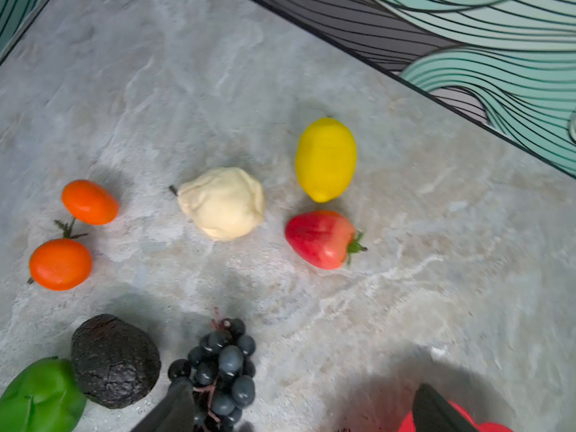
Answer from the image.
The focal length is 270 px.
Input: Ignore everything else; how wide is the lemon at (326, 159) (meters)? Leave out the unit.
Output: 0.063
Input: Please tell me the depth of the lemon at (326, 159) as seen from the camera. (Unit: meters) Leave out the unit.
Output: 0.277
